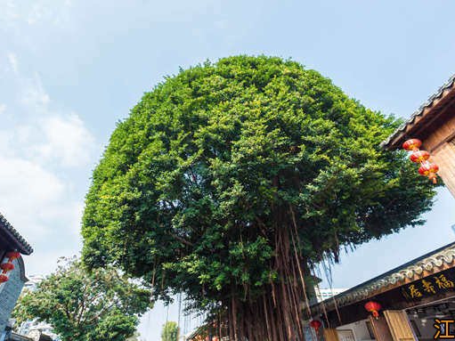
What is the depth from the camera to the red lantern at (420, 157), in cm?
457.0
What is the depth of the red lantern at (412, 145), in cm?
472.7
